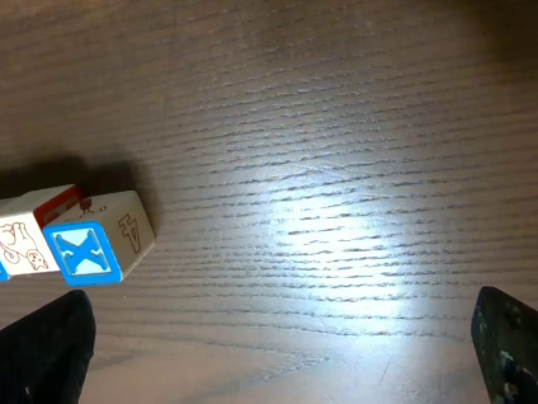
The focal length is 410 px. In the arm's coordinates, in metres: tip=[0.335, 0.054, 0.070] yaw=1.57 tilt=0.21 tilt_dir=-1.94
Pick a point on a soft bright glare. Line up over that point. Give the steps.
Soft bright glare: pixel (343, 221)
Where the gripper would land: (315, 191)
Gap right in the picture ≈ 0.012 m
Gap up in the picture ≈ -0.013 m
Picture right, in the arm's axes = (cos(yaw), sin(yaw)) = (cos(1.57), sin(1.57)) = (0.001, 1.000)
Picture up, in the arm's axes = (-sin(yaw), cos(yaw)) = (-1.000, 0.001)
Move = gap right × picture right + gap up × picture up = 0.012 × (0.001, 1.000) + (-0.013) × (-1.000, 0.001) = (0.013, 0.012) m
New position = tip + move = (0.335, 0.054) + (0.013, 0.012) = (0.348, 0.066) m
Length of the move = √(0.013² + 0.012²) = 0.018 m
Already lined up (within 0.02 m)? 0.018 < 0.02, so yes
